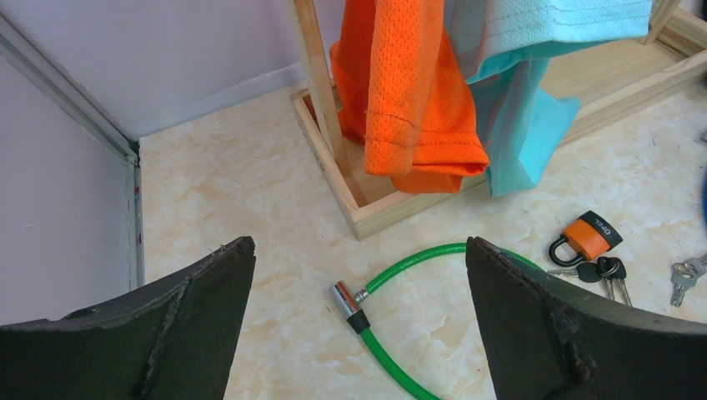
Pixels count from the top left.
Q: Tell me the distance between the orange OPEL padlock located at x=590, y=235 and the black key located at x=588, y=274. Measure in centimetres.
A: roughly 4.3 centimeters
Q: What's your best estimate of how long the orange OPEL padlock located at x=590, y=235 is (centimetres)?
A: roughly 7.1 centimeters
